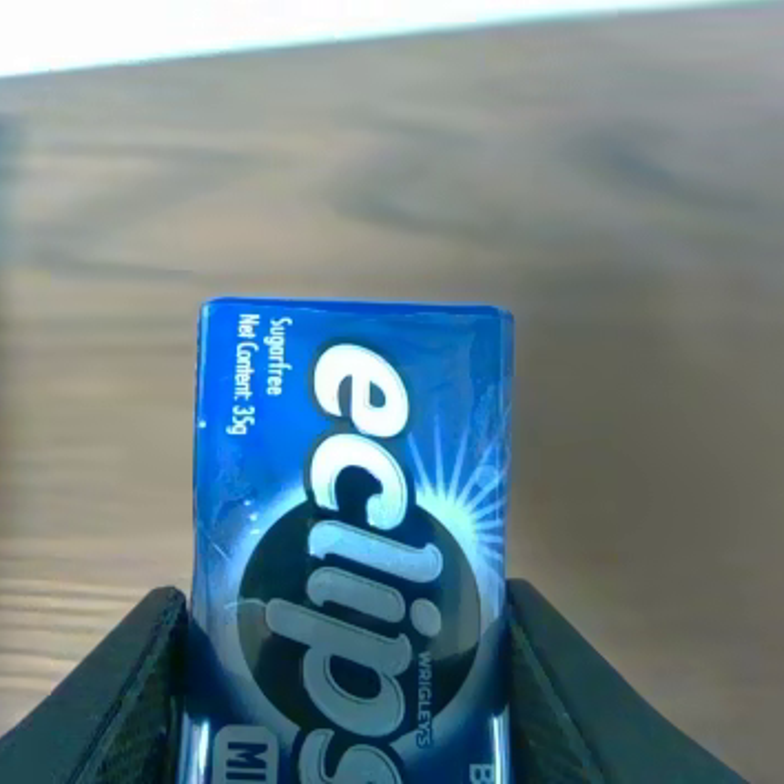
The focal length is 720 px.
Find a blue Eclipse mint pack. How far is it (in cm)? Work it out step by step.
Location: (346, 687)
Opposite edges: (194, 541), (500, 542)
Size in pixels = √((500 − 194)² + (542 − 541)²) = 306 px
Actual size ≈ 3.3 cm
Distance from the camera = focal length × actual size / size in pixels = 720 × 3.3 / 306 = 7.8 cm
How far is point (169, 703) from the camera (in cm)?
8.5
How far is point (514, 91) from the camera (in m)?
0.29
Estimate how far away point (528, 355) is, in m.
0.25
